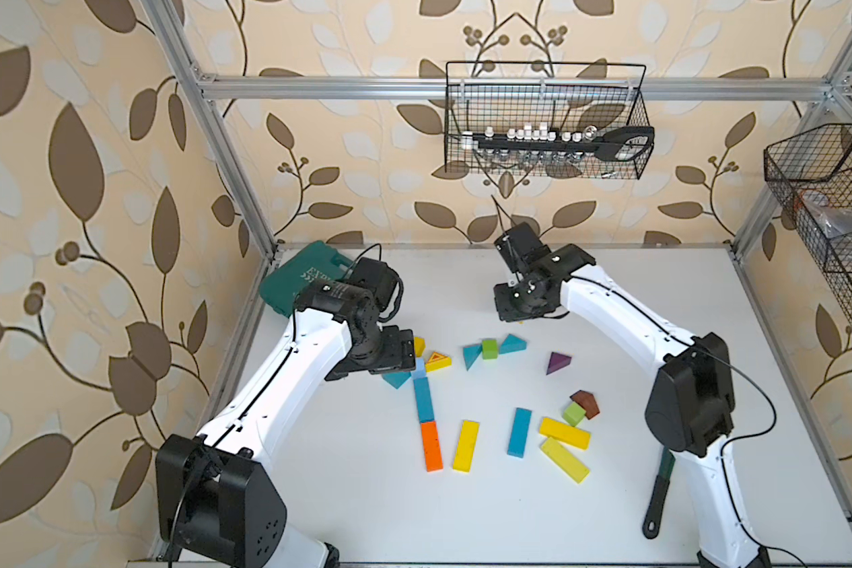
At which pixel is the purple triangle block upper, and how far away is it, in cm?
(556, 361), 100.0 cm
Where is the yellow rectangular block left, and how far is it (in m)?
(466, 445), 0.904 m
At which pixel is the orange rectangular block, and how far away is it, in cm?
(431, 449), 90.1 cm
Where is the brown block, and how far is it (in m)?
(584, 398), 0.950 m
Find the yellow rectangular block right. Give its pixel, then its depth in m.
(563, 432), 0.921 m
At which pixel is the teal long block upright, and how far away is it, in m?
(519, 428), 0.928 m
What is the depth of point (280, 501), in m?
0.48
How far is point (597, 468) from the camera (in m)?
0.88
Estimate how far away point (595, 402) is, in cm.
95.0
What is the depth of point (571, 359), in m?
1.01
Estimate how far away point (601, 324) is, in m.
0.65
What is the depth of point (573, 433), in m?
0.92
